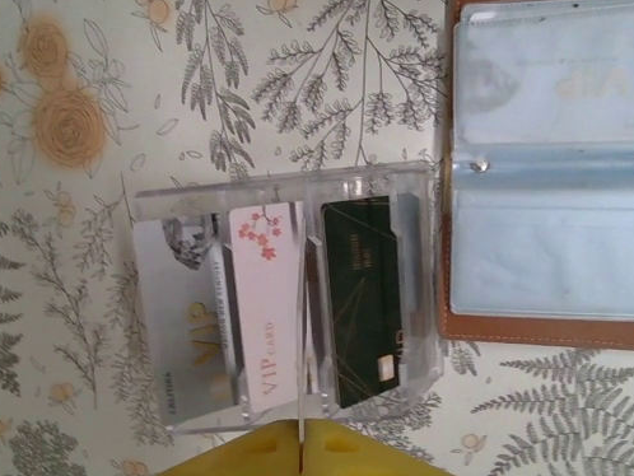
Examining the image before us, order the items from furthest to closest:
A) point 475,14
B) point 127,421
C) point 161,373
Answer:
point 127,421 > point 475,14 > point 161,373

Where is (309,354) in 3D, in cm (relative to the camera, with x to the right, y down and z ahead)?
(-0.3, 5.1, 21.7)

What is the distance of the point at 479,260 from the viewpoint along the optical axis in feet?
0.727

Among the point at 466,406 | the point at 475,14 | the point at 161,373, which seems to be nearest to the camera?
the point at 161,373

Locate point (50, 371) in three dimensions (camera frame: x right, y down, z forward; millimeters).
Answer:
(-158, 79, 281)

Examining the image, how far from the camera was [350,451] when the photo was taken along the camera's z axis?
7.5 cm

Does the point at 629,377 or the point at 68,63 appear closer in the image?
the point at 629,377

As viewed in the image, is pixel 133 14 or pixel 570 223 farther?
pixel 133 14

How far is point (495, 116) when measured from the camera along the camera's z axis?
0.707 feet

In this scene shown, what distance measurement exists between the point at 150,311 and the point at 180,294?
0.013 meters

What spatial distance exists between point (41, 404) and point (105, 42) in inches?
8.32

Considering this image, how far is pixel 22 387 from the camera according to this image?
0.286 metres

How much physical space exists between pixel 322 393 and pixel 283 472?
14.6 cm

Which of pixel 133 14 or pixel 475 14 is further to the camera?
pixel 133 14

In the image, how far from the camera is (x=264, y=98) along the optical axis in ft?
0.795

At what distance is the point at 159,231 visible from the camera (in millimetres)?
194

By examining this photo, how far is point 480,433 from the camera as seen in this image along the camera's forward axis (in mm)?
246

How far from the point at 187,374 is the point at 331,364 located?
6.0cm

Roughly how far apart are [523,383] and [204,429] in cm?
15.2

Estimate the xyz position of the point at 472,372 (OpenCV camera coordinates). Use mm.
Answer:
(76, 66, 243)

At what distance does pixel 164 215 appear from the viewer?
0.195 m

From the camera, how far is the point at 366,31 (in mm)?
231

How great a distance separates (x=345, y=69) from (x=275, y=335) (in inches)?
4.96
